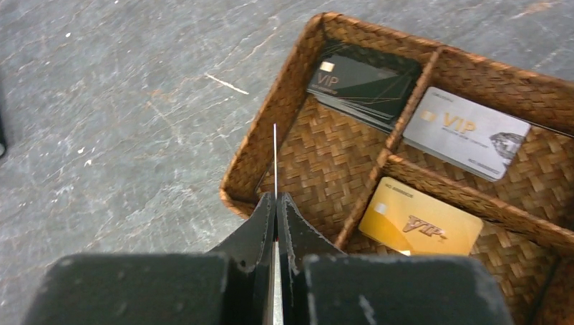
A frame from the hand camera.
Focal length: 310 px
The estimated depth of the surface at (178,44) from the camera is 407 mm.
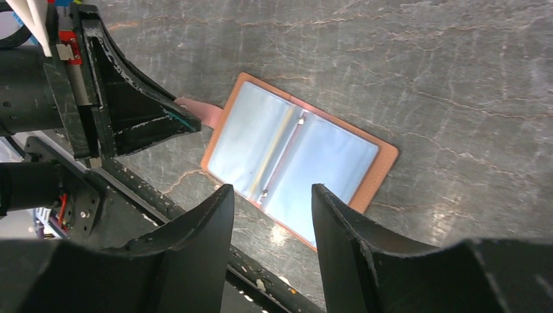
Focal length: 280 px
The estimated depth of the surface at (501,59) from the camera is 183 mm.
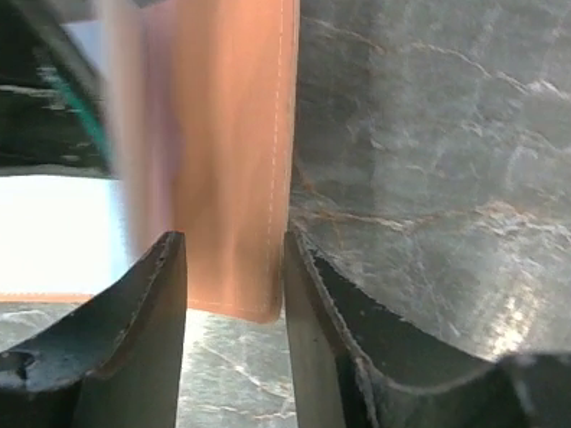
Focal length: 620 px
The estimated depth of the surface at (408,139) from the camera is 198 mm.
